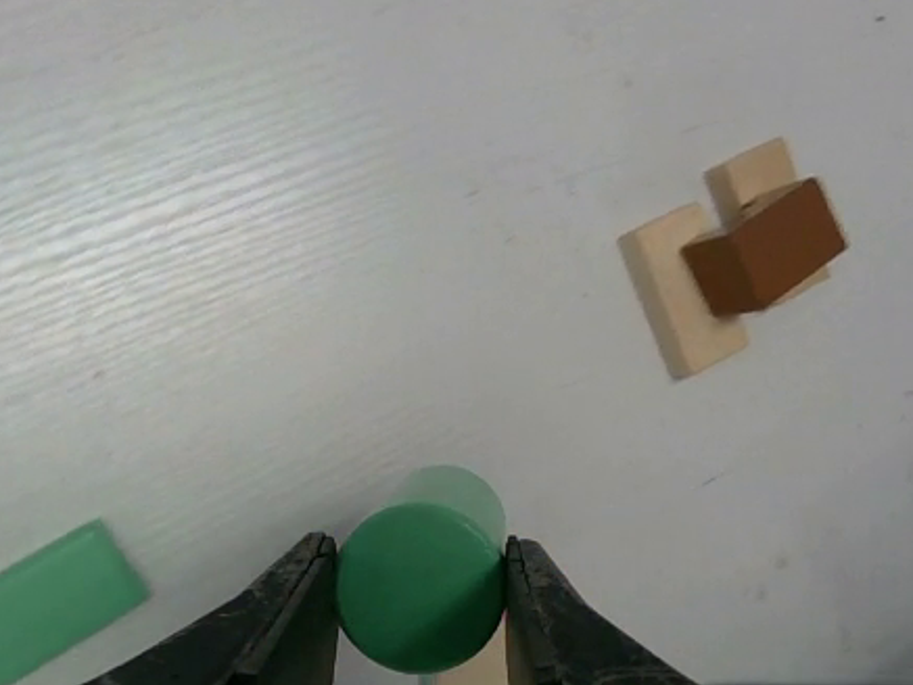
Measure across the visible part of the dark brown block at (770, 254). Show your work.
Actual size ≈ 3.2 cm
Edge pixels: (744, 213), (792, 289)
Size in pixels = √((792 − 744)² + (289 − 213)²) = 90 px
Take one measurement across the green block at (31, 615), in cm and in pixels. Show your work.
Actual size ≈ 3.0 cm
Edge pixels: (5, 571), (55, 655)
Size in pixels = √((55 − 5)² + (655 − 571)²) = 98 px
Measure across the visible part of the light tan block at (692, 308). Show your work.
Actual size ≈ 5.9 cm
Edge pixels: (658, 219), (714, 363)
Size in pixels = √((714 − 658)² + (363 − 219)²) = 155 px
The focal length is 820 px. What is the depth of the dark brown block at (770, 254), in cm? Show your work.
Distance = focal length × actual size ÷ size in pixels = 820 × 3.2 ÷ 90 = 29.2 cm
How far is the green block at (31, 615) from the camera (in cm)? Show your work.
Distance = focal length × actual size ÷ size in pixels = 820 × 3.0 ÷ 98 = 25.1 cm
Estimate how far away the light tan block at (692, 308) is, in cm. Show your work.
Distance = focal length × actual size ÷ size in pixels = 820 × 5.9 ÷ 155 = 31.2 cm
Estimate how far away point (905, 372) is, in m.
0.366
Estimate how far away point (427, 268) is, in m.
0.293
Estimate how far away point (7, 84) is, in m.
0.247
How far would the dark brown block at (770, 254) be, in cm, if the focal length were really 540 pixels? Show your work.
Distance = focal length × actual size ÷ size in pixels = 540 × 3.2 ÷ 90 = 19.2 cm
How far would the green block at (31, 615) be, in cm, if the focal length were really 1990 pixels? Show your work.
Distance = focal length × actual size ÷ size in pixels = 1990 × 3.0 ÷ 98 = 60.9 cm
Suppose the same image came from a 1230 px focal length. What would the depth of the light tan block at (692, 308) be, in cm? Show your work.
Distance = focal length × actual size ÷ size in pixels = 1230 × 5.9 ÷ 155 = 46.8 cm
